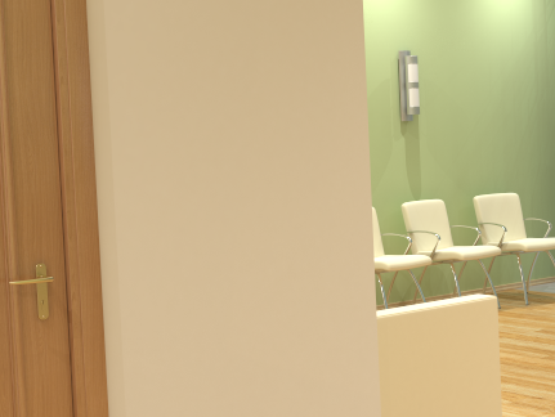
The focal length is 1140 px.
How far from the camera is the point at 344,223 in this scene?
377cm

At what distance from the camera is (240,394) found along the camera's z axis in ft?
11.6

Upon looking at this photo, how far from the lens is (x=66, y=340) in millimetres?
3189

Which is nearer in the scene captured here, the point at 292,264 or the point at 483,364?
the point at 292,264

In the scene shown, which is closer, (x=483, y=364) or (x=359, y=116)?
(x=359, y=116)

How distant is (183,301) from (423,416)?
1561mm

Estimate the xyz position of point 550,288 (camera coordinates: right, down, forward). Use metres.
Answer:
(2.42, 0.71, 10.18)

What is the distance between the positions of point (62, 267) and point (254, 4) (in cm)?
102

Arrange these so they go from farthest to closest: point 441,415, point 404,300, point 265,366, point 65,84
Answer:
point 404,300
point 441,415
point 265,366
point 65,84

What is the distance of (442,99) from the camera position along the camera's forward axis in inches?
383

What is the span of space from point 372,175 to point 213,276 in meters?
5.91

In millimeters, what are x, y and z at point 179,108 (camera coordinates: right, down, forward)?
(-291, -296, 3383)

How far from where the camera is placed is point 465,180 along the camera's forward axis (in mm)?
9912

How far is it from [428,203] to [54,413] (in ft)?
21.5

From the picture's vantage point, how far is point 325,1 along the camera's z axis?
3.70 meters

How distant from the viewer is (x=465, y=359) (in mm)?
4725

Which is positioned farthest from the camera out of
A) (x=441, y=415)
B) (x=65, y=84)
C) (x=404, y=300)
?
(x=404, y=300)

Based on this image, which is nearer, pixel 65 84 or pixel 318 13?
pixel 65 84

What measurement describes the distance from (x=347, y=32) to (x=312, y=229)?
0.66m

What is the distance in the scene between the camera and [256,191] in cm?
356

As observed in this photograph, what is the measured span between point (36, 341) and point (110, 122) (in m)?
0.65

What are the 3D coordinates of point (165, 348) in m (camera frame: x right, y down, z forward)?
(-0.33, 0.41, 3.37)

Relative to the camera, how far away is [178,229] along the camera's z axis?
11.1 feet
